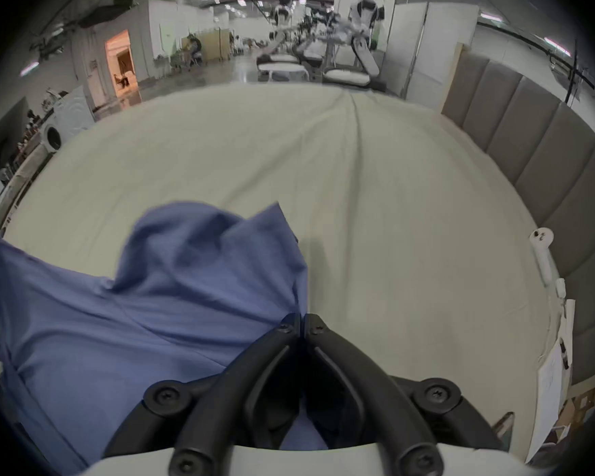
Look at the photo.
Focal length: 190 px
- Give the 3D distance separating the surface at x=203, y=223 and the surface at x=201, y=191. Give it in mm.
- about 85 mm
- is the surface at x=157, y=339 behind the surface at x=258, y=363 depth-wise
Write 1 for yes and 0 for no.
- 1
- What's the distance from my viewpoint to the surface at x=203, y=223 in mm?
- about 141 mm
